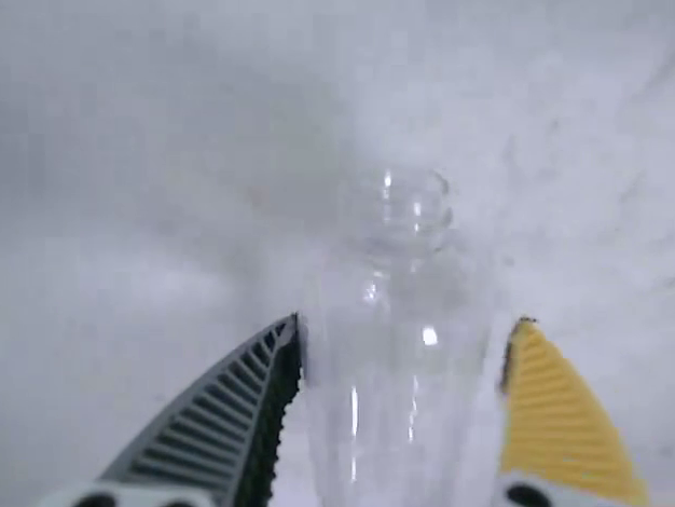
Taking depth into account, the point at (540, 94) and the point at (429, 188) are 3 cm apart.
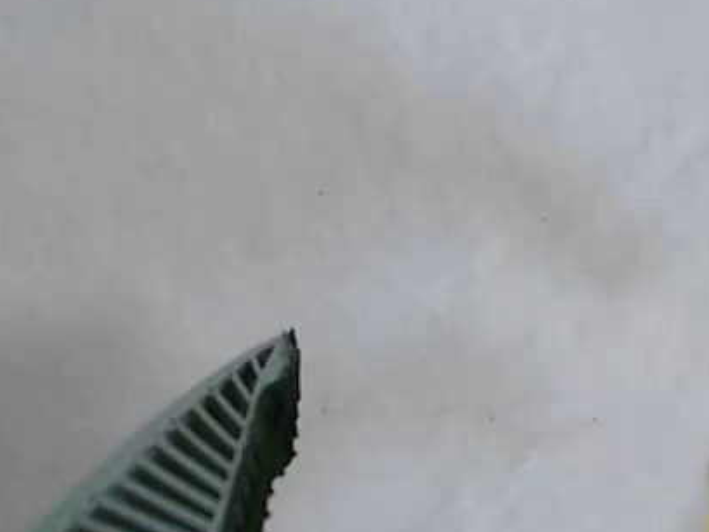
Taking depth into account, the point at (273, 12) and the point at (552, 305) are 8 cm apart.
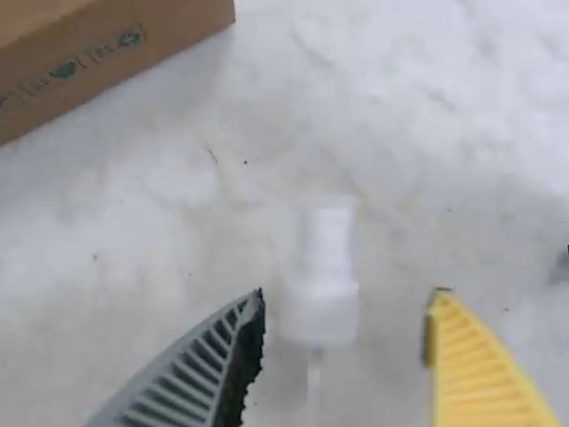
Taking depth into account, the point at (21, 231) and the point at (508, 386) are 18 cm apart.
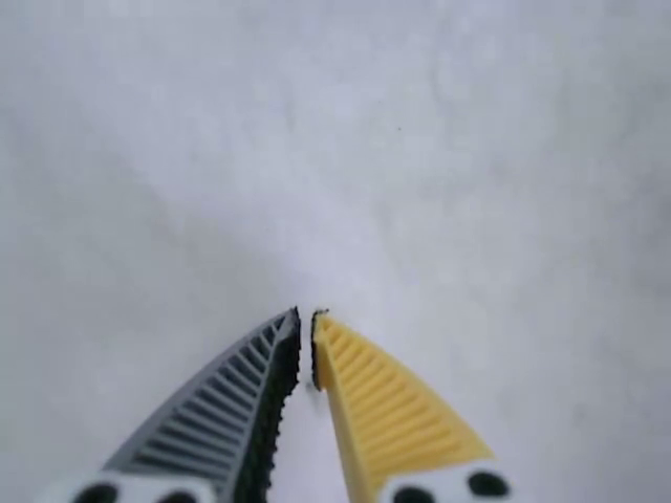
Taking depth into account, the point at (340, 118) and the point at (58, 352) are 11 cm apart.
